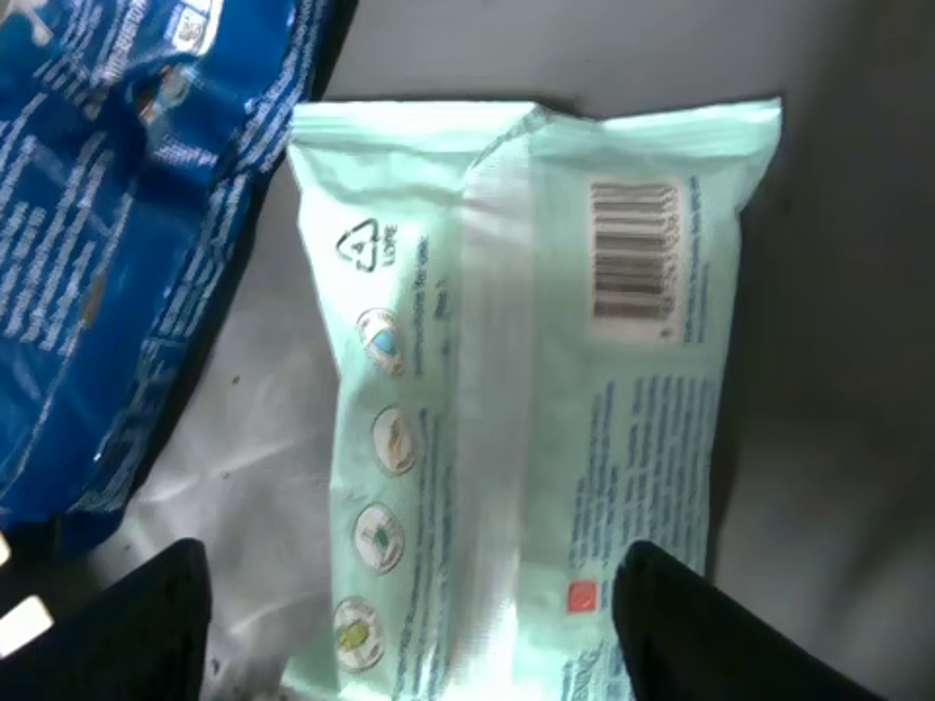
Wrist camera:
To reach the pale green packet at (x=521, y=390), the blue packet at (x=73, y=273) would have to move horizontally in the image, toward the right.
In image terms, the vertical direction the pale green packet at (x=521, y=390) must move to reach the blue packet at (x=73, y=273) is up.
